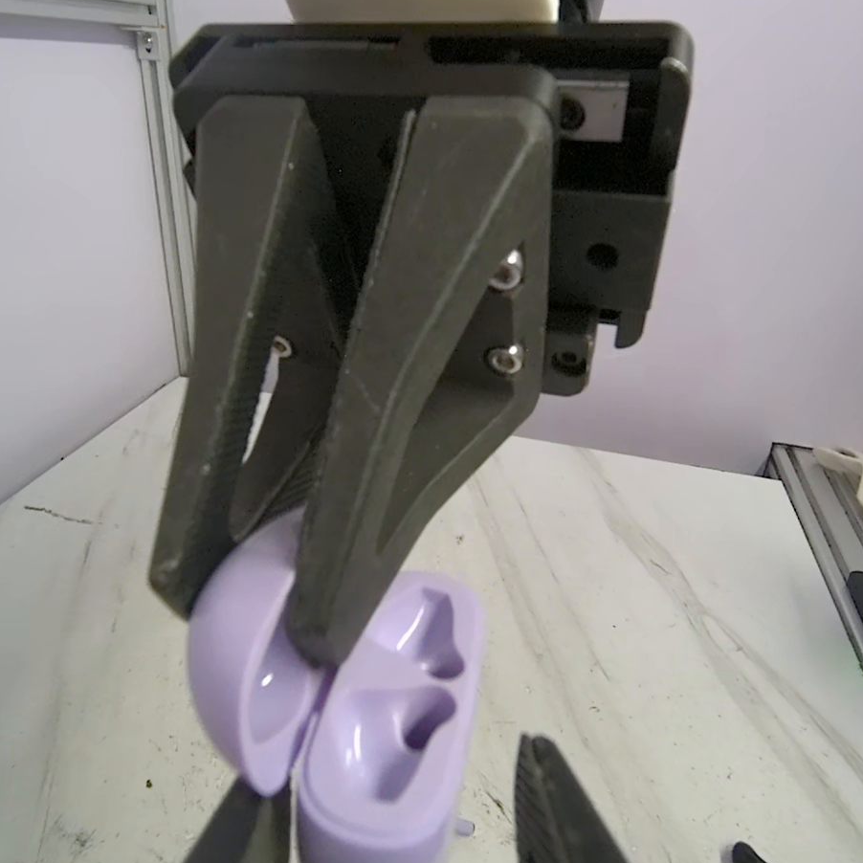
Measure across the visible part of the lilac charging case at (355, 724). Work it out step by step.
Actual size ≈ 3.7 cm
Opposite edges: (192, 694), (469, 746)
Size in pixels = √((469 − 192)² + (746 − 694)²) = 282 px
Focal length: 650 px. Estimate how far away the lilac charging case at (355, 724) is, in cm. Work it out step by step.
Depth = focal length × actual size / size in pixels = 650 × 3.7 / 282 = 8.5 cm
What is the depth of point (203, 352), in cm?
9.6
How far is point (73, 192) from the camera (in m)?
0.651
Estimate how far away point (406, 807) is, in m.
0.081
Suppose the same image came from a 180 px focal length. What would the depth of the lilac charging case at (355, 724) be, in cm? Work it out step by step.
Depth = focal length × actual size / size in pixels = 180 × 3.7 / 282 = 2.4 cm
